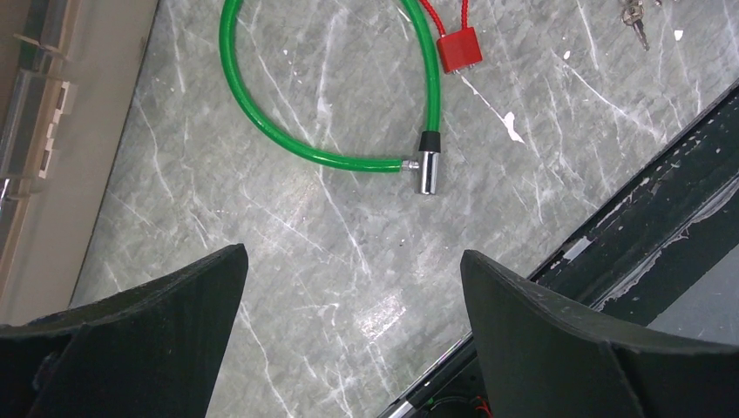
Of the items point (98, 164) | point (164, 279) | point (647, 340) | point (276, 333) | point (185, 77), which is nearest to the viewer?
point (647, 340)

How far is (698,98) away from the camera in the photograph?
360 millimetres

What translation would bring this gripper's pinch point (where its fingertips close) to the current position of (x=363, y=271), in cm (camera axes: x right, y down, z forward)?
(0.1, 4.3, 22.9)

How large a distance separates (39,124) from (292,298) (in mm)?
242

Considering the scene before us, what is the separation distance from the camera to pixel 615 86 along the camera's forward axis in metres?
0.357

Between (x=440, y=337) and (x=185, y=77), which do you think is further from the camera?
(x=440, y=337)

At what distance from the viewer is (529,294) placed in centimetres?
9.7

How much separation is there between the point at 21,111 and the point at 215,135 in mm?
144

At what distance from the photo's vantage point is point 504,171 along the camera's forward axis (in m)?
0.367

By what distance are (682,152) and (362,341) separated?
37.1cm

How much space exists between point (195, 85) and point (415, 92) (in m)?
0.206

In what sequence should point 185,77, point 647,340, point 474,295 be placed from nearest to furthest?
point 647,340 → point 474,295 → point 185,77

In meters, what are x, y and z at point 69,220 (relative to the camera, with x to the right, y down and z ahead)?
(-0.252, 0.008, 0.314)

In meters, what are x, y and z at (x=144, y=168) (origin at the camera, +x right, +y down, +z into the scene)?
(-0.216, -0.041, 0.360)

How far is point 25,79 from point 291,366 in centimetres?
31.9

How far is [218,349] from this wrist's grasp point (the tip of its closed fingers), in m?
0.058

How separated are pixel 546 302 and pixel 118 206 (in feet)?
1.303

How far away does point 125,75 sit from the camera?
32.0 cm

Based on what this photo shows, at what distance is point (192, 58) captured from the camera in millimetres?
347

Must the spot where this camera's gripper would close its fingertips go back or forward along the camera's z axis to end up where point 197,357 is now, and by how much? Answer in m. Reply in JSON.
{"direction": "back", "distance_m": 0.041}

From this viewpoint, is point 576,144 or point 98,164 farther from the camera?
point 576,144

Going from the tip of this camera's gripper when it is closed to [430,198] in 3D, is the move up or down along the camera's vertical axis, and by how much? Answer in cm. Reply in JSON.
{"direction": "up", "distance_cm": 3.0}

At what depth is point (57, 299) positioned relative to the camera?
0.345m

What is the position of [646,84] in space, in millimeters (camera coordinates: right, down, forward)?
(267, -122, 357)

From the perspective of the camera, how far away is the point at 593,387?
6.2 cm

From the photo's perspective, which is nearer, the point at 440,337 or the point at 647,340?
the point at 647,340

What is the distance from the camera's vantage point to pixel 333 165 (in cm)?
35.1
